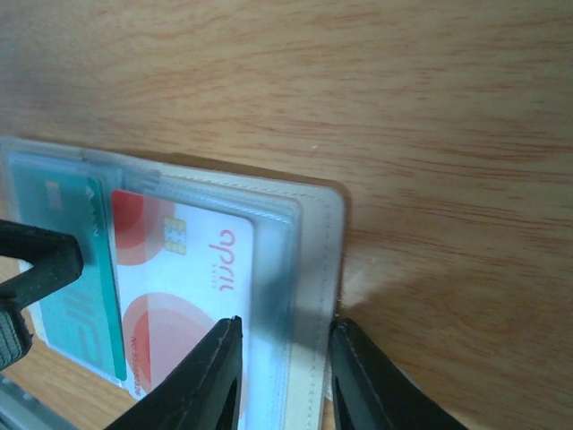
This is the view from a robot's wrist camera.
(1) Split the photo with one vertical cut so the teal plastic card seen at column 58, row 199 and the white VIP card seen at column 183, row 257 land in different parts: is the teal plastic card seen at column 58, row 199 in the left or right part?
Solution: left
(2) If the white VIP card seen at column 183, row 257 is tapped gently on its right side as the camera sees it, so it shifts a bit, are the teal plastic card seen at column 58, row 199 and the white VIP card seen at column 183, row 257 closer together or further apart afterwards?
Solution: closer together
